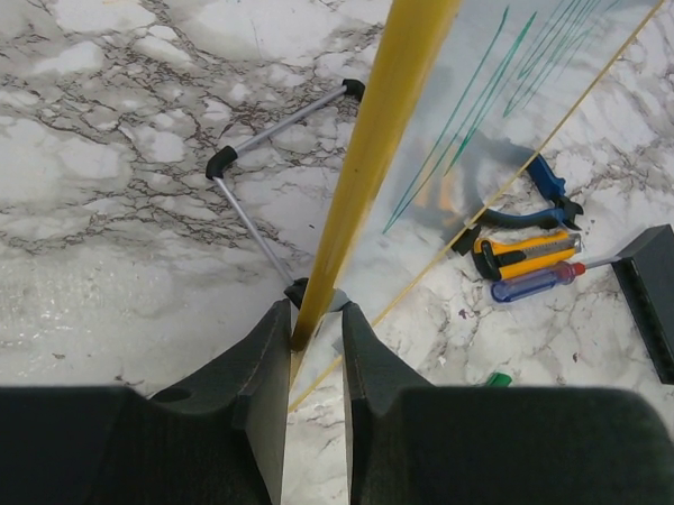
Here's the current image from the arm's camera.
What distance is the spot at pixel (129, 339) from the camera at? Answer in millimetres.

Depth: 255 mm.

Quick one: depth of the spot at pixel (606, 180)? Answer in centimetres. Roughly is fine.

Looks like 51 cm.

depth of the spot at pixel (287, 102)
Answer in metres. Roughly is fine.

The camera is 0.33 m from the spot at pixel (287, 102).

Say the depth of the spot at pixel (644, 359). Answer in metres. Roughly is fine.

The spot at pixel (644, 359) sits about 0.49 m away.

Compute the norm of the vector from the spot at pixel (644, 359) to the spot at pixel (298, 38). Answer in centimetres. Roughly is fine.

Roughly 50 cm.

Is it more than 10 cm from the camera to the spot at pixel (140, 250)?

yep

